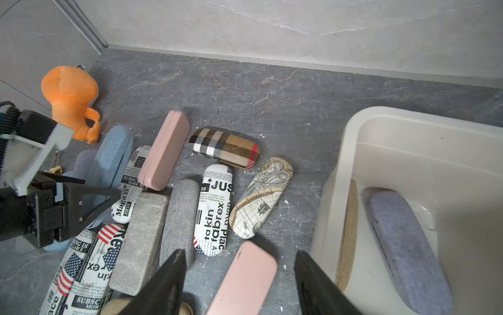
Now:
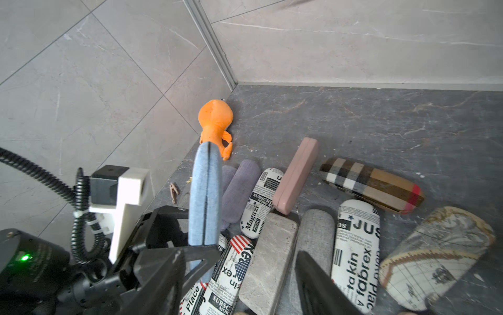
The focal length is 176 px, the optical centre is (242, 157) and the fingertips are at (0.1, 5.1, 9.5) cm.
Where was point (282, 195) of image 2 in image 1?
[147, 172]
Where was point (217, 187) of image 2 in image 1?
out of view
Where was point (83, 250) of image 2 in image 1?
out of view
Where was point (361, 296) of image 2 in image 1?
[215, 242]
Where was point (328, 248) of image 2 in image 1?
[192, 212]
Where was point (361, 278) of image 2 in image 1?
[215, 228]
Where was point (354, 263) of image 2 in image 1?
[210, 218]
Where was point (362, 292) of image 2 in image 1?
[215, 239]
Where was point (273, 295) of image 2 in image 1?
[144, 270]
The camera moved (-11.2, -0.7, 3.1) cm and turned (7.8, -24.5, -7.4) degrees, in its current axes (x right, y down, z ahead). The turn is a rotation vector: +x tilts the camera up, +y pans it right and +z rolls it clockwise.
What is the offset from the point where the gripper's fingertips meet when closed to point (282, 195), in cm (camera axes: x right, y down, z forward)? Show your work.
Match in image 1: (147, 172)
Lens distortion: small
Corrected for the turn = (147, 172) rotated by (-7.8, 24.5, 7.4) degrees = (227, 187)
Shift in x = 227 - 282 = -55 px
Pixels from centre = 227 - 242 = -15 px
Depth = (focal length * move right - pixels from centre * move ahead) / shift = (176 * (-11.2) - (-15) * 3.1) / (-55) = (-1971.2 - (-46.5)) / (-55) = -1924.7 / (-55) = 35.0 cm
Right of the camera ~ 7.9 cm
Down from the camera ~ 6.9 cm
From the fingertips = (right, down, depth) - fingertips = (7.9, 6.9, 35.0) - (0.1, 5.1, 9.5) = (7.8, 1.8, 25.5) cm
Is that point where the fingertips would close? no
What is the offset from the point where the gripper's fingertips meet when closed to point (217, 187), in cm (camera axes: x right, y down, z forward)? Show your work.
Match in image 1: out of view, so can't triangulate
Depth ~ 18.3 cm
Right of the camera ~ -2.6 cm
Down from the camera ~ 2.8 cm
From the fingertips = (right, down, depth) - fingertips = (-2.6, 2.8, 18.3) - (0.1, 5.1, 9.5) = (-2.7, -2.3, 8.8) cm
Is that point where the fingertips would close? no
